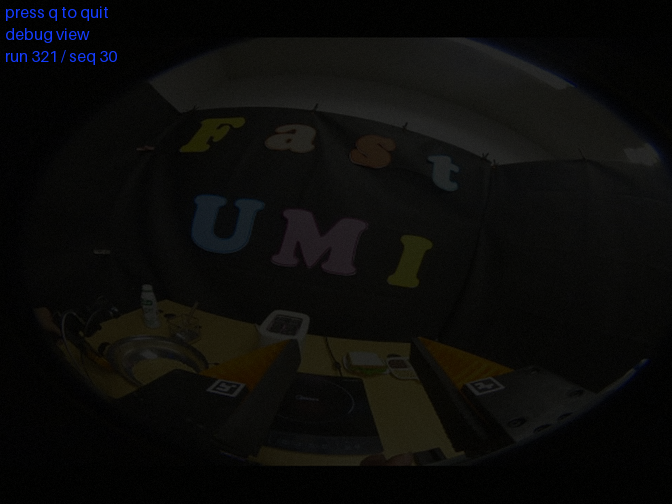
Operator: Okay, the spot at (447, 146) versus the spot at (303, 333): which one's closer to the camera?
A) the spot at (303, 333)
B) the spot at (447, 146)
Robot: A
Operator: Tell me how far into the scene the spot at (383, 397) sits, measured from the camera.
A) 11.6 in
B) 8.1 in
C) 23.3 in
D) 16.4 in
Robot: D
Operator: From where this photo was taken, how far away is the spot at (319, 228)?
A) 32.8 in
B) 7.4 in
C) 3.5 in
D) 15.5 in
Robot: A
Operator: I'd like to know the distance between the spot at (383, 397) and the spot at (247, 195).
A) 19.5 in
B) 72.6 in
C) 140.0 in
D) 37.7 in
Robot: D
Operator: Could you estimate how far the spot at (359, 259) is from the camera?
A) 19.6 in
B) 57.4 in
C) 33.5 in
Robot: C
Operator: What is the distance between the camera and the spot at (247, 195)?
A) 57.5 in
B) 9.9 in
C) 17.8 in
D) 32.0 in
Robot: D
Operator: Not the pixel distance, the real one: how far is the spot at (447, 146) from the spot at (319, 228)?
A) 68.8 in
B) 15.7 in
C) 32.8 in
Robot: C
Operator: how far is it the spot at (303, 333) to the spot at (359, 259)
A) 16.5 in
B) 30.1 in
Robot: A
